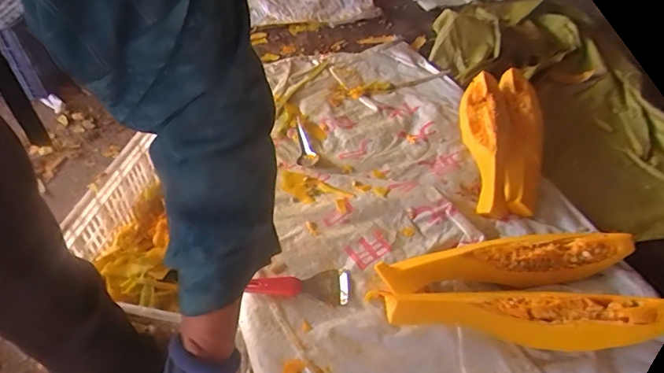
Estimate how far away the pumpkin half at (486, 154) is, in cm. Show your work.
Edge pixels: (474, 77), (500, 219)
Actual span across the line of sight ≈ 26.3 cm
Span in pixels = √((500 − 474)² + (219 − 77)²) = 144 px
Focal length ≈ 440 px
Depth = focal length × actual span / span in pixels = 440 × 26.3 / 144 = 80.4 cm
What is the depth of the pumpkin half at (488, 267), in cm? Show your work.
Edge pixels: (374, 270), (633, 252)
Actual span across the line of sight ≈ 37.1 cm
Span in pixels = √((633 − 374)² + (270 − 252)²) = 260 px
Depth = focal length × actual span / span in pixels = 440 × 37.1 / 260 = 62.8 cm
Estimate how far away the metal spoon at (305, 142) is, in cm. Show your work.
Edge pixels: (299, 117), (300, 165)
Actual span across the line of sight ≈ 9.7 cm
Span in pixels = √((300 − 299)² + (165 − 117)²) = 48 px
Depth = focal length × actual span / span in pixels = 440 × 9.7 / 48 = 88.9 cm
